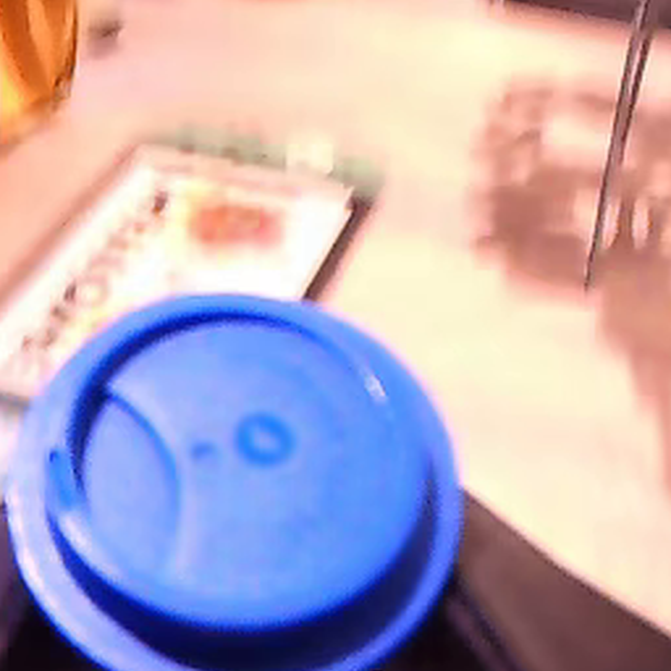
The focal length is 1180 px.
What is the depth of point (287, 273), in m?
1.691
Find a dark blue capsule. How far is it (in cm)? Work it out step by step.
Position in the image: (237, 517)
Opposite edges: (78, 348), (390, 659)
Apparent size = sqrt((390 - 78)^2 + (659 - 348)^2) = 441 px
Real size ≈ 3.5 cm
Distance from the camera = focal length * real size / apparent size = 1180 * 3.5 / 441 = 9.4 cm
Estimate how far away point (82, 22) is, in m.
2.308
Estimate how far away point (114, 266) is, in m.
1.722
